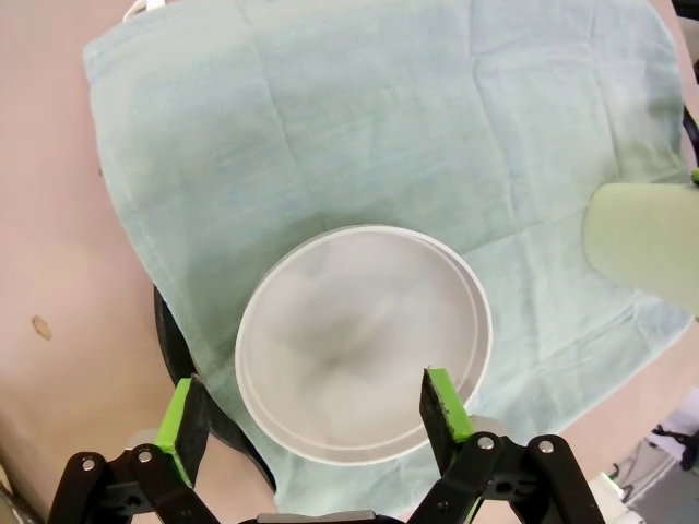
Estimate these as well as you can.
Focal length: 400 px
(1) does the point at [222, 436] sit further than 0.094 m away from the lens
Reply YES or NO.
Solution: YES
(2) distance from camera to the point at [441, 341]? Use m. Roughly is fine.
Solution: 0.19 m
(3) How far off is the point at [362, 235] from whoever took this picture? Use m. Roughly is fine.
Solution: 0.18 m
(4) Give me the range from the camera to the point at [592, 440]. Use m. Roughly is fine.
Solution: 0.31 m
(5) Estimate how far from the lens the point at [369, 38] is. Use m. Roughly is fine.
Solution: 0.17 m
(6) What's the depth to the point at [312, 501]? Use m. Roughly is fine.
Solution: 0.22 m
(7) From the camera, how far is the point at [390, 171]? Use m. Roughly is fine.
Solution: 0.20 m
